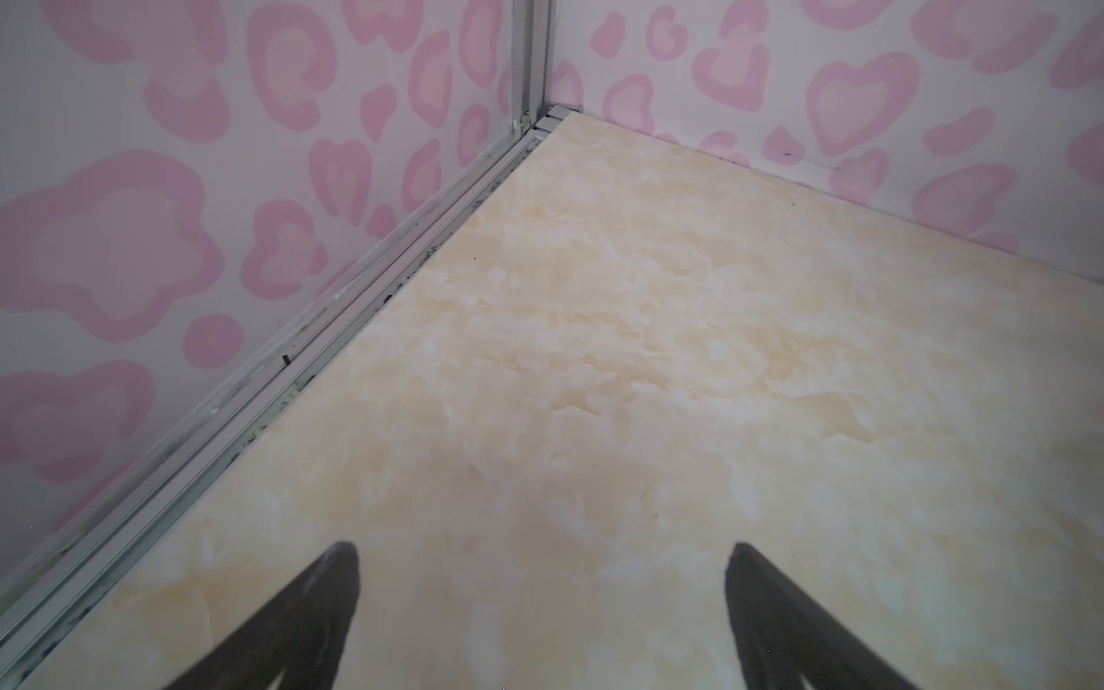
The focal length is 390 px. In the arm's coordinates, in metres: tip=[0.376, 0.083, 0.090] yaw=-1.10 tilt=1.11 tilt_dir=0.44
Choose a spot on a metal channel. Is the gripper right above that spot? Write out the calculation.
Metal channel: at (98, 562)
Spot straight below the gripper: (518, 604)
Offset right in the image ≈ -0.190 m
Offset up in the image ≈ 0.016 m
Image right, in the arm's axes = (cos(yaw), sin(yaw)) = (cos(-1.10), sin(-1.10)) = (0.454, -0.891)
Image up, in the arm's axes = (-sin(yaw), cos(yaw)) = (0.891, 0.454)
Move = offset right × image right + offset up × image up = -0.190 × (0.454, -0.891) + 0.016 × (0.891, 0.454) = (-0.072, 0.177) m
Goal = tip + move = (0.376, 0.083) + (-0.072, 0.177) = (0.304, 0.260) m
Distance to move = √((-0.072)² + 0.177²) = 0.191 m
Lined up (within 0.02 m)? 0.191 ≥ 0.02, so no
